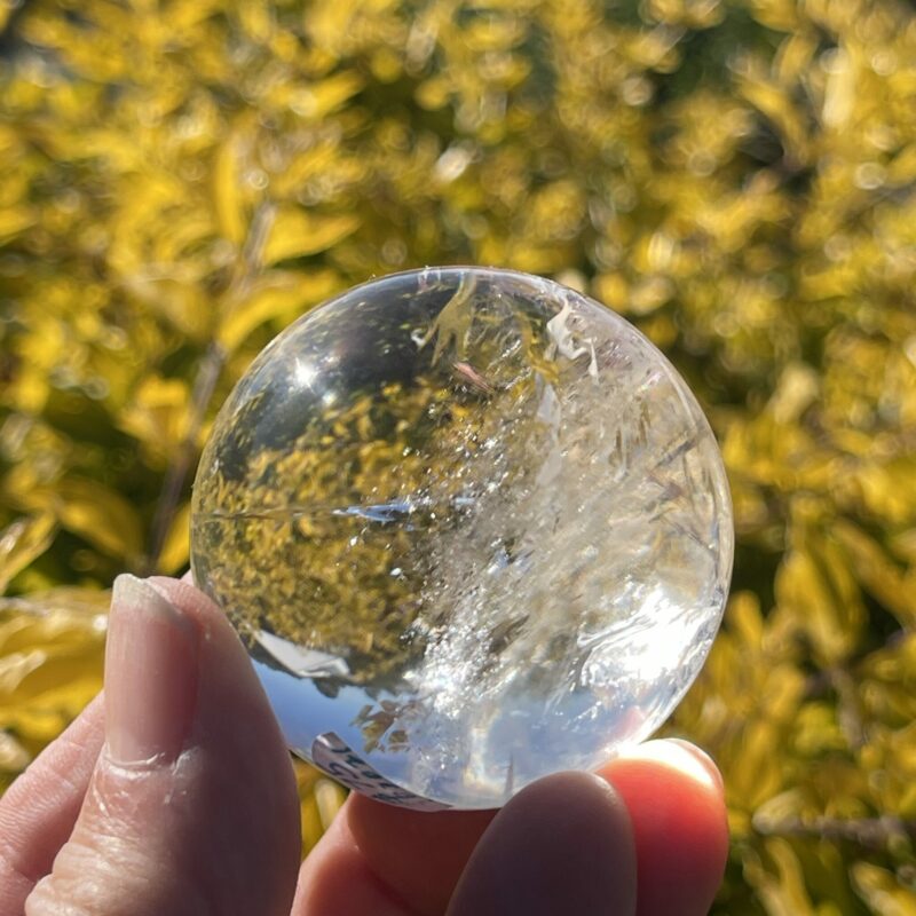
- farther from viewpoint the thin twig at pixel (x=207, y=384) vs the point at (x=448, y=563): The thin twig at pixel (x=207, y=384).
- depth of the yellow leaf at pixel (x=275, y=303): 385 mm.
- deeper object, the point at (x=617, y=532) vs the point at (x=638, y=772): The point at (x=638, y=772).
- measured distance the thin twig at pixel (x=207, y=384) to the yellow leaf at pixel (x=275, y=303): 28 mm.
